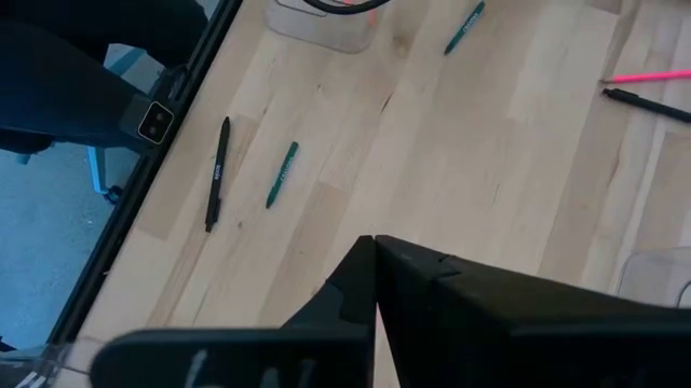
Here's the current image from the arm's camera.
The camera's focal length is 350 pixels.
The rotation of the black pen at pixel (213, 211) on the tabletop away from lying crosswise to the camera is 84°.
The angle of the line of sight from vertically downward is 9°.
